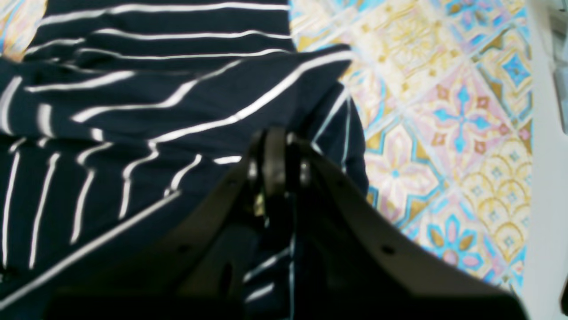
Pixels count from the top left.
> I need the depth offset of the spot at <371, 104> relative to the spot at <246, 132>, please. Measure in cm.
4.2 cm
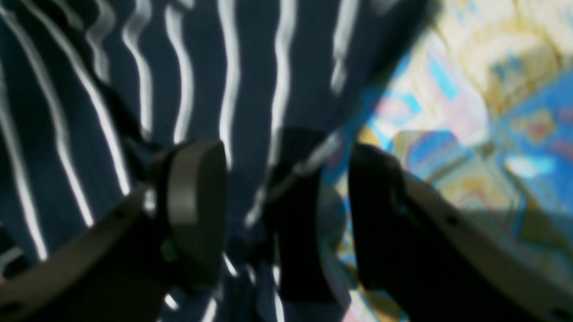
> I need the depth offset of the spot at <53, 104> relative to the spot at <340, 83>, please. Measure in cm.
4.0 cm
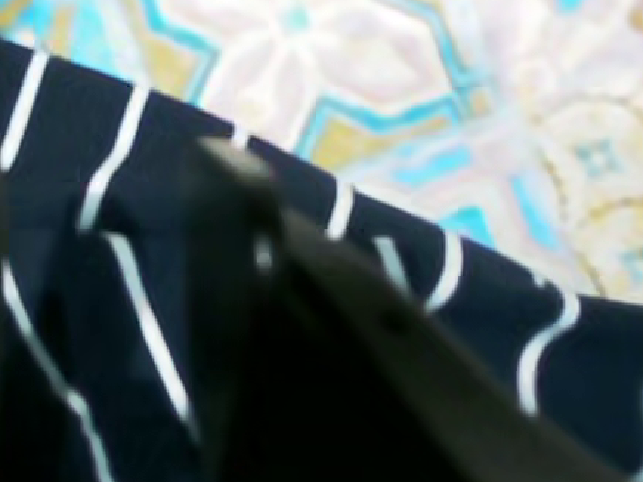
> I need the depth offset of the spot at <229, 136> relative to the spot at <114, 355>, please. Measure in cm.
3.5 cm
